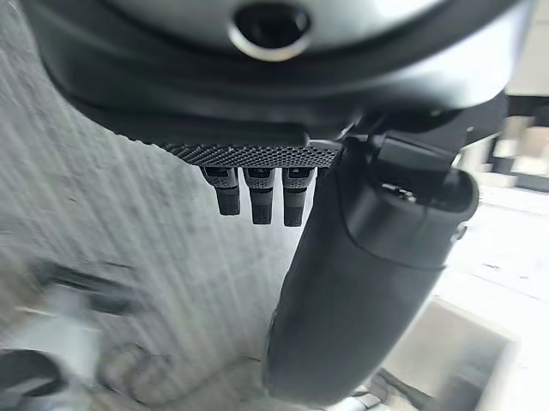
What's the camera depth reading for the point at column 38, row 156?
45.4 cm

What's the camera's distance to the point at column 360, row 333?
7.2 cm

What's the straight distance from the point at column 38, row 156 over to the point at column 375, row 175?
61.2 cm

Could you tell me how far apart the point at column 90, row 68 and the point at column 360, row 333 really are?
8.6 cm

